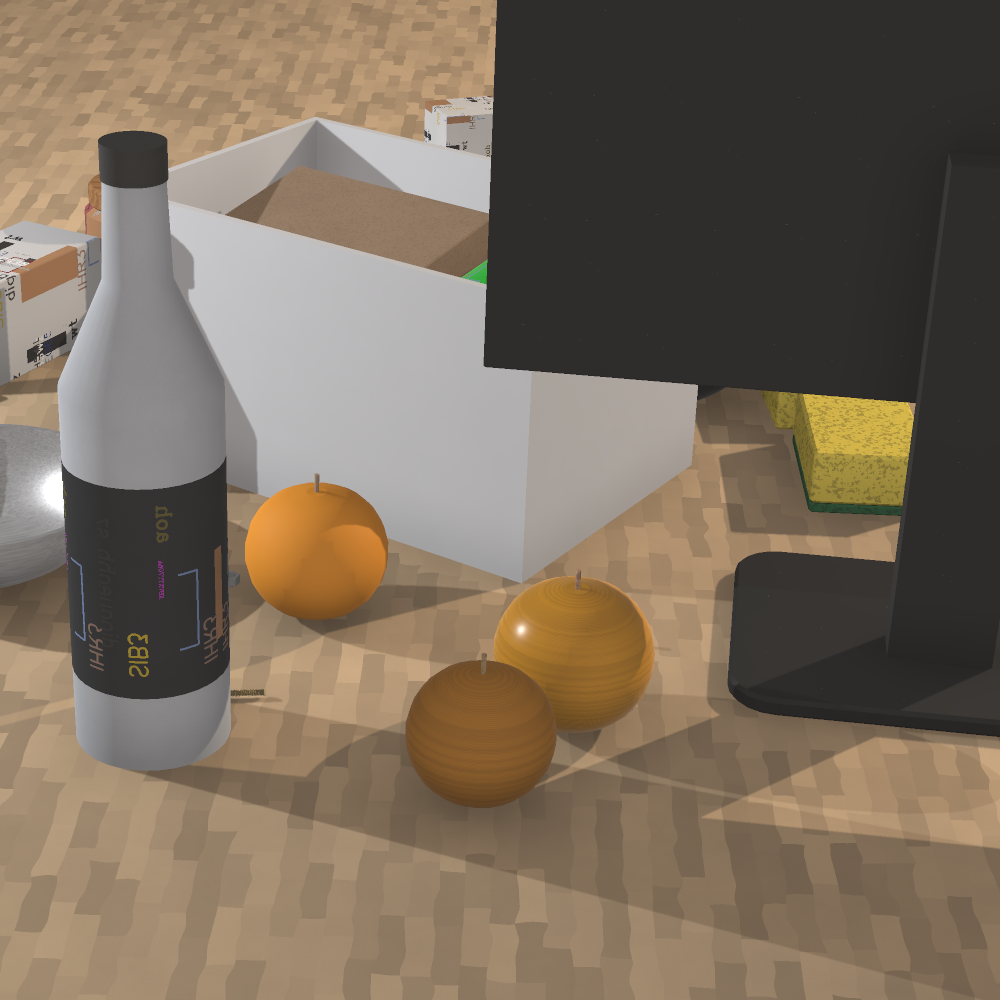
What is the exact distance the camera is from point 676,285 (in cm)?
111.9

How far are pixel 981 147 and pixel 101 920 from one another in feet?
1.804

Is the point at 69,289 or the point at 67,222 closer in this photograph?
the point at 69,289

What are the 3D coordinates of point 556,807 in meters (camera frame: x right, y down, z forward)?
(0.027, 0.146, 1.045)

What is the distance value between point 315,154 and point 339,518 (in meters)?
0.391

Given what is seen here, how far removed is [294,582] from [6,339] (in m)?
0.401

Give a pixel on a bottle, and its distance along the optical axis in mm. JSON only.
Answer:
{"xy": [144, 491], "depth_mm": 995}

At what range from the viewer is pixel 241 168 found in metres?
1.408

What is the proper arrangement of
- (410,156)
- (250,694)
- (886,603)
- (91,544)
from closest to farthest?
1. (91,544)
2. (250,694)
3. (886,603)
4. (410,156)

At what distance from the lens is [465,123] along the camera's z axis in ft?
5.055

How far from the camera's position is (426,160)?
142.4cm

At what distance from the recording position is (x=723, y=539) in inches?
51.43

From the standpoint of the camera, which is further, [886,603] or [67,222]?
[67,222]

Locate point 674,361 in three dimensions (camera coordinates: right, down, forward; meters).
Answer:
(0.090, -0.071, 1.137)

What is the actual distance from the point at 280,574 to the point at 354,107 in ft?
3.363

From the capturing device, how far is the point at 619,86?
1079 millimetres

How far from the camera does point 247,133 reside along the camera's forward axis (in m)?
2.011

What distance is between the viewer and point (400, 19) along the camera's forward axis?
2.418m
